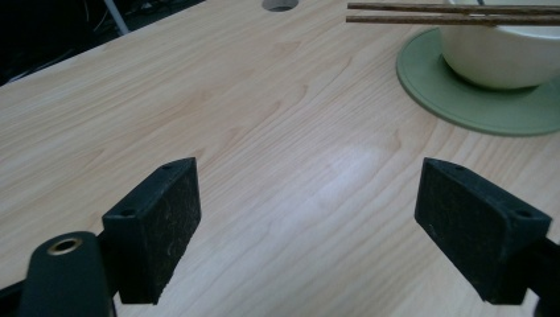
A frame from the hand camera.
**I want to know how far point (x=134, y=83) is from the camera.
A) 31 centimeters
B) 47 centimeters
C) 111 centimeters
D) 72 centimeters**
A

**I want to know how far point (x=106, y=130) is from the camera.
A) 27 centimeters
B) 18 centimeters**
A

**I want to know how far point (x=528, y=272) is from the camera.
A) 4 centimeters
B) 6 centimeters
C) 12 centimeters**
B

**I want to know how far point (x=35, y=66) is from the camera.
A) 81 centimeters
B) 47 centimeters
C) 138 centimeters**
C

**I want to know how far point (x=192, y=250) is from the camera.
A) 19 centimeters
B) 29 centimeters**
A

